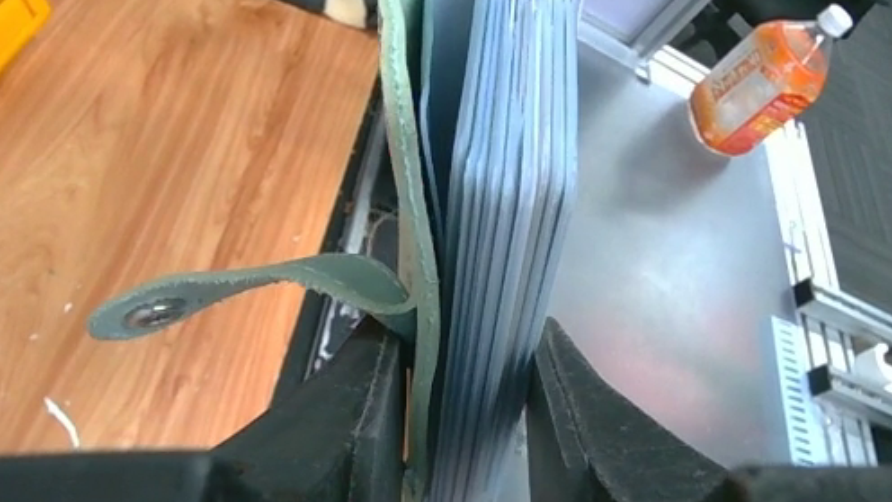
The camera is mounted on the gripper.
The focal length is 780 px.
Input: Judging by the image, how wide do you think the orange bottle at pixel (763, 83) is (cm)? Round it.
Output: roughly 10 centimetres
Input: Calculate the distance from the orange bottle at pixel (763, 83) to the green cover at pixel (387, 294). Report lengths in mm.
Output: Roughly 815 millimetres in a straight line.
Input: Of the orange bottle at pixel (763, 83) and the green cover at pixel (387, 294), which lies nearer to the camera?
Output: The green cover.
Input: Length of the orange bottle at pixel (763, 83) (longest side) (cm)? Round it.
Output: Around 21 centimetres long.
